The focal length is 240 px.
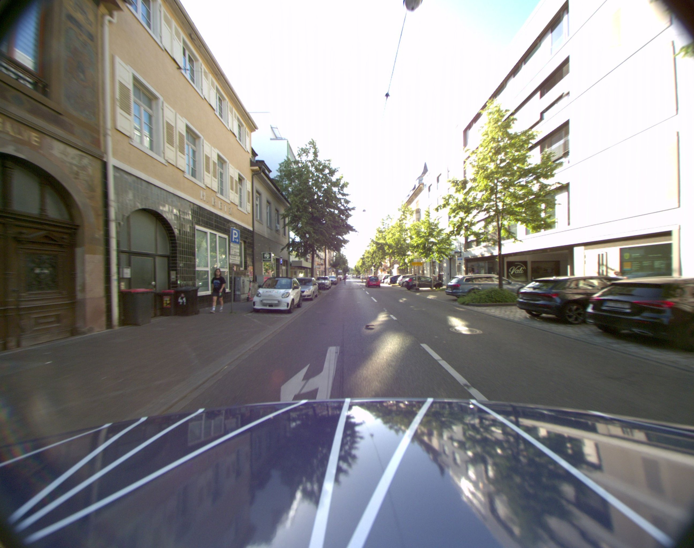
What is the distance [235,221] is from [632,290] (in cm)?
1561

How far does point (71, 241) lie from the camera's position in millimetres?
5867

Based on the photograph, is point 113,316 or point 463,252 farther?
point 463,252

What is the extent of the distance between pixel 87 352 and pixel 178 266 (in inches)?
181

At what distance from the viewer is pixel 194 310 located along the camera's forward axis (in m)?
8.99

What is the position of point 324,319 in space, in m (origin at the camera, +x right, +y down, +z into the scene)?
(-0.95, 1.70, 9.60)

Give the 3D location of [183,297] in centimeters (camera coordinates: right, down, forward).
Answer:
(-586, 75, 864)

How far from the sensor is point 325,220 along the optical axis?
738 inches

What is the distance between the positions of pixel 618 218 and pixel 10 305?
67.3 ft

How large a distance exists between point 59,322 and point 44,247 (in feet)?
5.62

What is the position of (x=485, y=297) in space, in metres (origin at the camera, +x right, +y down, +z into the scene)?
(6.81, 1.04, 12.11)

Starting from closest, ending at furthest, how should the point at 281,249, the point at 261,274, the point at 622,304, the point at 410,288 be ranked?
the point at 622,304 → the point at 261,274 → the point at 281,249 → the point at 410,288

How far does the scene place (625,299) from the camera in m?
5.33

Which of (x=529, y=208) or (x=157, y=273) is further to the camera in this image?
(x=529, y=208)

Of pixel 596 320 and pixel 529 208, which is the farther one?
pixel 529 208

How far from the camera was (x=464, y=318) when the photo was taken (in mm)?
9527

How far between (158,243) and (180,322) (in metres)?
2.94

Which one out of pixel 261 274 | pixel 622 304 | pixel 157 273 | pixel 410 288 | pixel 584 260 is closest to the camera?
pixel 622 304

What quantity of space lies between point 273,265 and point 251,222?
16.6 ft

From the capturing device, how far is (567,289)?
725 centimetres

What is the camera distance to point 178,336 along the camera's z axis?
6596mm

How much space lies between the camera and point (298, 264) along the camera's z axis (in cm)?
2655

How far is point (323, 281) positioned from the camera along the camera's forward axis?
27869 millimetres
